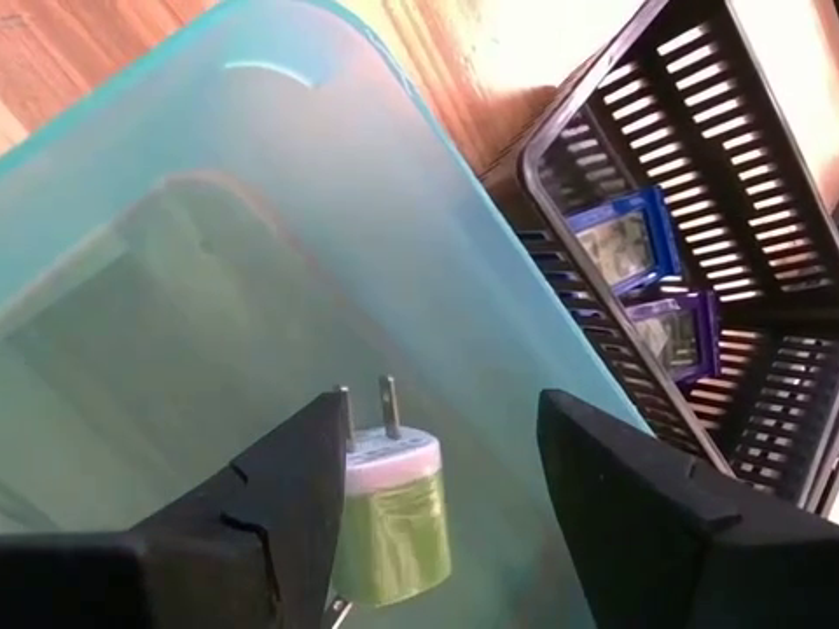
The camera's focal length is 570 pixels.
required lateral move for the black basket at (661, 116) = right
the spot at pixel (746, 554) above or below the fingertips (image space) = below
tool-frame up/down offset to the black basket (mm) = 51 up
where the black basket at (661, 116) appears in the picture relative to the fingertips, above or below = above
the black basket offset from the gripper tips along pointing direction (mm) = 120
